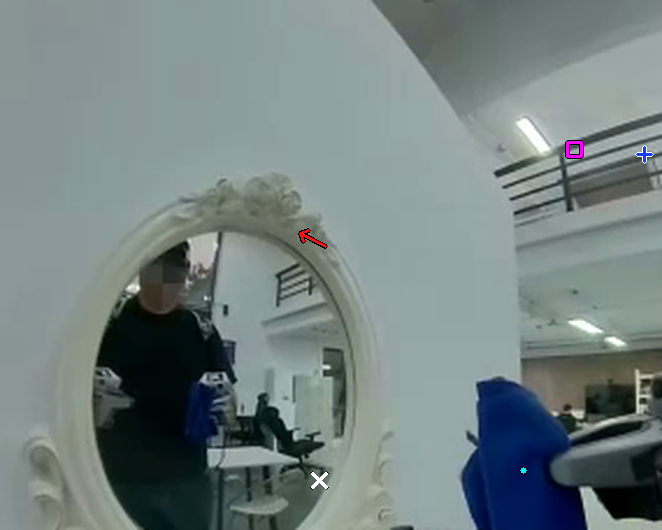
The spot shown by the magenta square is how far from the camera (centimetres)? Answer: 309.9
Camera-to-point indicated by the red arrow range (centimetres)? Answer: 67.3
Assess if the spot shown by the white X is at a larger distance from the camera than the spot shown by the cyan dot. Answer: yes
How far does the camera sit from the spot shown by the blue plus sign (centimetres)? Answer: 251.6
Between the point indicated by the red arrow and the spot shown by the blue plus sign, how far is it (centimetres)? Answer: 358.2
